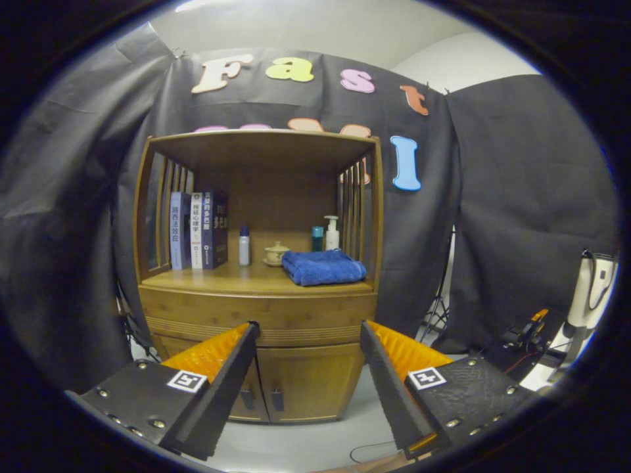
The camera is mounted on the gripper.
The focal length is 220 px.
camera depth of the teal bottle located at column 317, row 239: 70 centimetres.
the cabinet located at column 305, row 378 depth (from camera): 44 centimetres.
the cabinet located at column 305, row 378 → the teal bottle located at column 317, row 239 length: 48 centimetres.
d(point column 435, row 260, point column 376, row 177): 79 centimetres.
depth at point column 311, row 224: 78 centimetres.
